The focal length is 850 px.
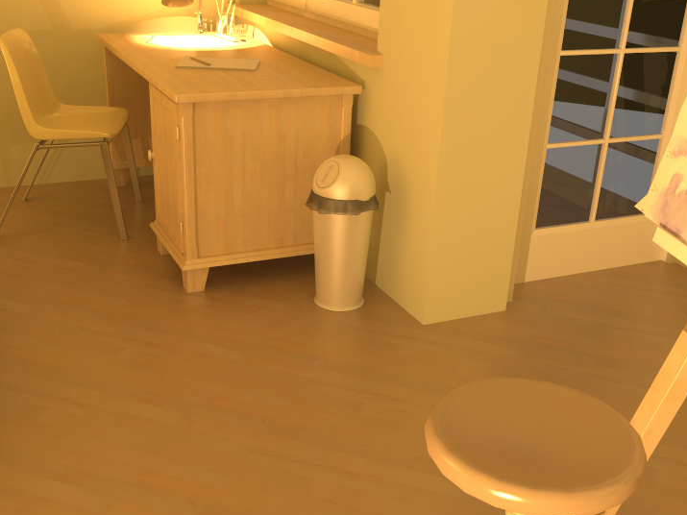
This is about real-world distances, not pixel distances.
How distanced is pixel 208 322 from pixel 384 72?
1045 mm

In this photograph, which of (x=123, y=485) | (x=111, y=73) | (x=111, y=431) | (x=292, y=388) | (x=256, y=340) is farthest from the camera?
(x=111, y=73)

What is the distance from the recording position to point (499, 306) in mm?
3043

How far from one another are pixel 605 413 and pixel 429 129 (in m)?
1.49

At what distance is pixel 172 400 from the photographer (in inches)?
94.7

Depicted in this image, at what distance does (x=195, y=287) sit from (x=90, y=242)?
67 cm

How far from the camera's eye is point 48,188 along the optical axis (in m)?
4.12

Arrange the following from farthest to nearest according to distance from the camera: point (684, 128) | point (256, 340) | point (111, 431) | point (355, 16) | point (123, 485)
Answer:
point (355, 16), point (256, 340), point (111, 431), point (123, 485), point (684, 128)

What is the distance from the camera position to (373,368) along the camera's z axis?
2.63 m

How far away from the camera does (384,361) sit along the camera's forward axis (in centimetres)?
267

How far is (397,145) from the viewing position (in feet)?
9.65

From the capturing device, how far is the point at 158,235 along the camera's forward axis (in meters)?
3.31

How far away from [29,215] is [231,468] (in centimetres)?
210

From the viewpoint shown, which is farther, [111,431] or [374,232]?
[374,232]

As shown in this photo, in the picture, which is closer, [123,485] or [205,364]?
[123,485]

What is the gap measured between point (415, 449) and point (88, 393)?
0.95 metres

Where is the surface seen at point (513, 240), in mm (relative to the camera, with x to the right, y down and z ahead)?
(589, -57, 2959)

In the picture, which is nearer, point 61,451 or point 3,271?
point 61,451

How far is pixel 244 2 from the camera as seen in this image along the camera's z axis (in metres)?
4.24

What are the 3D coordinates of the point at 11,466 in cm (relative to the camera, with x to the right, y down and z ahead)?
(-83, 52, 209)

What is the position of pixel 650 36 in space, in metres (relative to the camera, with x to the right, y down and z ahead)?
(1.12, -0.81, 3.15)

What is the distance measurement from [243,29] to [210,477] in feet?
7.82

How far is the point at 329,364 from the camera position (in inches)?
104
